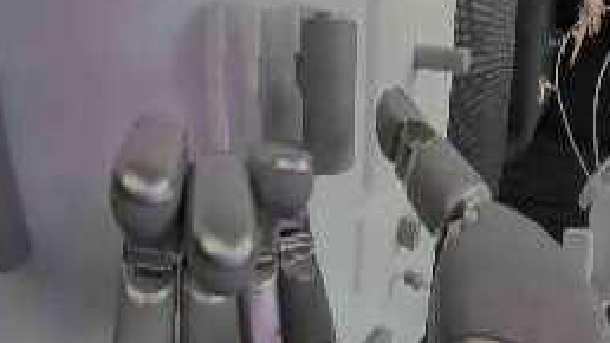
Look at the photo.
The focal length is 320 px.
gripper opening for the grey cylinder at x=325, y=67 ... 0.024 metres
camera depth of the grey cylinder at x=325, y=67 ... 0.136 metres
